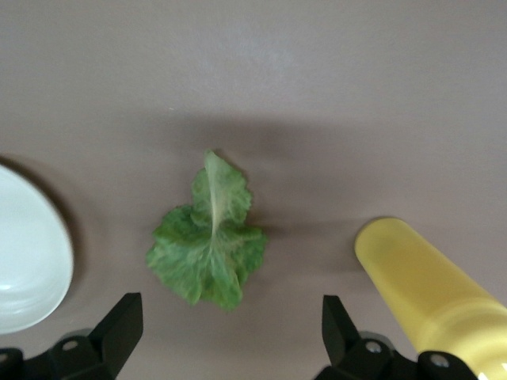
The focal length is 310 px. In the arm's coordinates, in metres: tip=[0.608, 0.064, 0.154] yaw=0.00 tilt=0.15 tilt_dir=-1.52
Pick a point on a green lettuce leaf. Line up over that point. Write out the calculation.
Green lettuce leaf: pixel (204, 252)
Where the gripper would land: (241, 211)
Error right in the image ≈ -0.039 m
Error up in the image ≈ -0.042 m
Image right, in the arm's axes = (cos(yaw), sin(yaw)) = (cos(0.00), sin(0.00)) = (1.000, 0.000)
Image up, in the arm's axes = (-sin(yaw), cos(yaw)) = (0.000, 1.000)
Move = error right × image right + error up × image up = -0.039 × (1.000, 0.000) + (-0.042) × (0.000, 1.000) = (-0.039, -0.042) m
New position = tip + move = (0.608, 0.064) + (-0.039, -0.042) = (0.569, 0.022) m
Length of the move = √((-0.039)² + (-0.042)²) = 0.057 m
Lined up before the move (within 0.02 m)? 0.057 ≥ 0.02, so no
